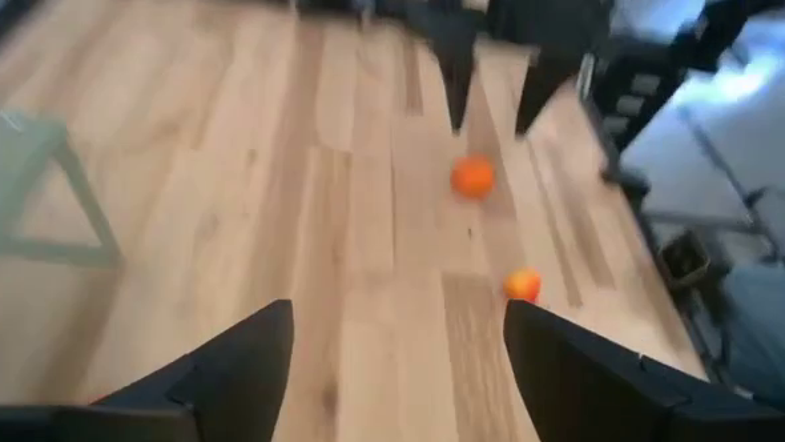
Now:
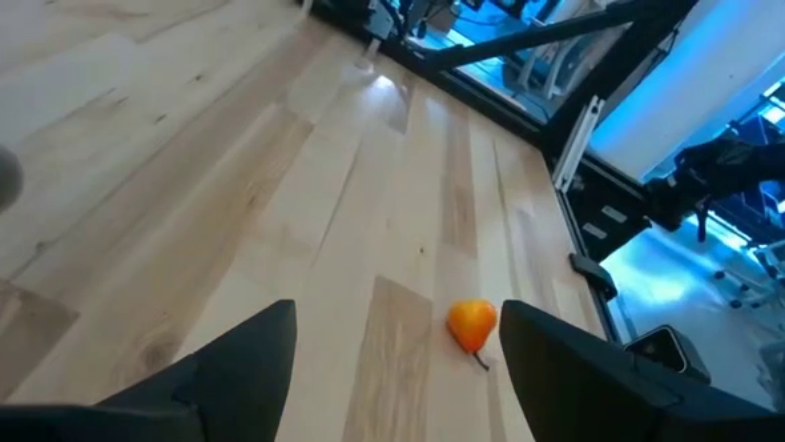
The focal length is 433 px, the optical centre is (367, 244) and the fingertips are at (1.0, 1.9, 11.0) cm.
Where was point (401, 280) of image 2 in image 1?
[460, 268]
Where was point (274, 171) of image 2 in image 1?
[339, 221]
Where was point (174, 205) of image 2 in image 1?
[290, 290]
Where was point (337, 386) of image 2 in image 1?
[441, 376]
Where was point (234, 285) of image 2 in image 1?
[352, 331]
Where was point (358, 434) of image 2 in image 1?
[464, 404]
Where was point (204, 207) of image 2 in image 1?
[308, 281]
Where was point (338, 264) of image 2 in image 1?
[411, 279]
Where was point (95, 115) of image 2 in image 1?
[207, 235]
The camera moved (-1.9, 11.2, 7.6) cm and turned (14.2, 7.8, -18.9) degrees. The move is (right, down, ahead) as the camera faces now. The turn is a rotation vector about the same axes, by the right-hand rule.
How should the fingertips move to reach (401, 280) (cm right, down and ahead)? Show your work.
Match in image 1: (460, 268)
Lens distortion: small
Without the rotation = (460, 268) rotated by (-14.2, -7.8, 18.9) degrees = (373, 397)
Parallax in y = 397 − 280 = 117 px
Pixels from centre = 397 − 244 = 153 px
Depth = (focal length × move down − pixels from centre × move ahead) / parallax = (433 × 11.2 − 153 × 7.6) / 117 = (4849.6 − 1162.8) / 117 = 3686.8 / 117 = 31.5 cm
Right of the camera = (x − centre x) × depth / focal length = (401 − 367) × 31.5 / 433 = 2.5 cm
Down from the camera = (y − centre y) × depth / focal length = (280 − 244) × 31.5 / 433 = 2.6 cm
From the fingertips = (right, down, depth) − fingertips = (2.5, 2.6, 31.5) − (1.0, 1.9, 11.0) = (1.5, 0.7, 20.5) cm
Is that point where the fingertips would close? no
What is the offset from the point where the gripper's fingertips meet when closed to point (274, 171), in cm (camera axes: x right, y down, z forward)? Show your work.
Match in image 1: (339, 221)
Lens distortion: small
Without the rotation = (339, 221) rotated by (-14.2, -7.8, 18.9) degrees = (270, 310)
Parallax in y = 310 − 171 = 139 px
Pixels from centre = 310 − 244 = 66 px
Depth = (focal length × move down − pixels from centre × move ahead) / parallax = (433 × 11.2 − 66 × 7.6) / 139 = (4849.6 − 501.6) / 139 = 4348 / 139 = 31.3 cm
Right of the camera = (x − centre x) × depth / focal length = (274 − 367) × 31.3 / 433 = -6.7 cm
Down from the camera = (y − centre y) × depth / focal length = (171 − 244) × 31.3 / 433 = -5.3 cm
From the fingertips = (right, down, depth) − fingertips = (-6.7, -5.3, 31.3) − (1.0, 1.9, 11.0) = (-7.7, -7.2, 20.3) cm
Is that point where the fingertips would close? no
